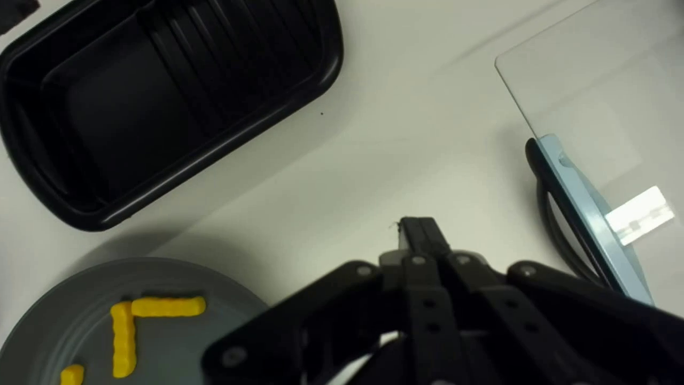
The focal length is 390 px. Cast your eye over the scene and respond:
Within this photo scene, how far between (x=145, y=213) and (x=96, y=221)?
1.30 inches

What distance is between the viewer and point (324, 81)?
25.5cm

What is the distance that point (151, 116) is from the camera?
29.7 cm

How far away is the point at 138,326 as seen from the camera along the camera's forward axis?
0.962ft

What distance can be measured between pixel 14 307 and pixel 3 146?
12.9cm

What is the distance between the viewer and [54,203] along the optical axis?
0.282 metres

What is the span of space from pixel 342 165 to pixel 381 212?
0.044 meters

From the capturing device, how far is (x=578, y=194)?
0.742ft

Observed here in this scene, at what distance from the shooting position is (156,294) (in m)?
0.290

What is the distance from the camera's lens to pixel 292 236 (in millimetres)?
288

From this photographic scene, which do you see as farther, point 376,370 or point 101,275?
point 101,275

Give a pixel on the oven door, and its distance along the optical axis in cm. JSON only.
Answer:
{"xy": [604, 133], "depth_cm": 26.4}

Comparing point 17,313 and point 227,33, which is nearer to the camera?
point 227,33

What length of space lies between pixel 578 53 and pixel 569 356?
253 mm

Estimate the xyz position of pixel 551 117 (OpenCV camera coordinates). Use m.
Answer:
(0.141, -0.052, 0.267)

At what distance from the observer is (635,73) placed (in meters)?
0.261

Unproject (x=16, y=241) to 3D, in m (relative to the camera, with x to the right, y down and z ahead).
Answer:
(-0.261, 0.039, 0.313)

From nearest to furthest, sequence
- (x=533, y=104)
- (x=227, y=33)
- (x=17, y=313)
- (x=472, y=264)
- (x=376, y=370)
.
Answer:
(x=376, y=370) < (x=472, y=264) < (x=533, y=104) < (x=227, y=33) < (x=17, y=313)
